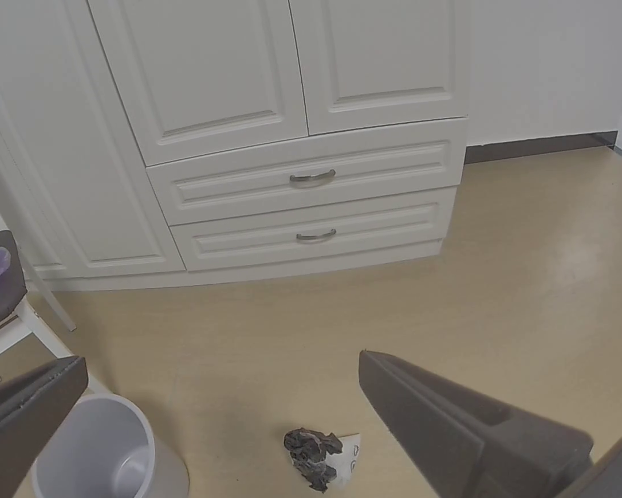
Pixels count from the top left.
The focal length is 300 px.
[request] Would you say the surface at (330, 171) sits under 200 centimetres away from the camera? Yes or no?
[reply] Yes
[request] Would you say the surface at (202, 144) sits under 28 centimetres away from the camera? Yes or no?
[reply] No
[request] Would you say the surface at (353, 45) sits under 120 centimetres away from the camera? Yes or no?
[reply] Yes
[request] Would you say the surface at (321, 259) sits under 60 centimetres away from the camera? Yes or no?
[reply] No
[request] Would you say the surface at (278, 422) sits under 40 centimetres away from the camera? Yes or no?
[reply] No
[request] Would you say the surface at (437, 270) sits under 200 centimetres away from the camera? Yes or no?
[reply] Yes
